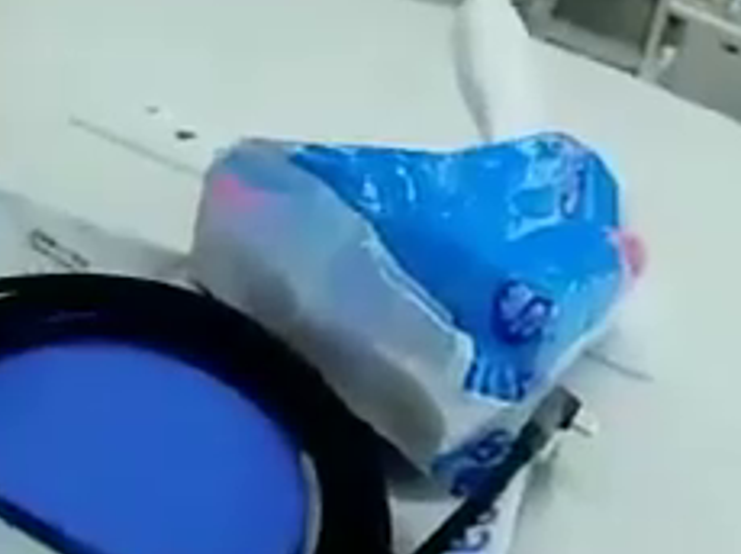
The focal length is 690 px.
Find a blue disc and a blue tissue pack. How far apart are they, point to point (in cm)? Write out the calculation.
Blue disc: at (91, 458), depth ≈ 15.3 cm
Blue tissue pack: at (430, 259), depth ≈ 16.1 cm
Gap in the image plane ≈ 9.3 cm
Depth gap = 16.1 - 15.3 = 0.8 cm
Distance = √(gap in the image plane² + depth gap²) = √(9.3² + 0.8²) = 9.3 cm
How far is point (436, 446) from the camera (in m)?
0.156
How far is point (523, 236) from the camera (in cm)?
17.6
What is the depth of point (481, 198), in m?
0.175
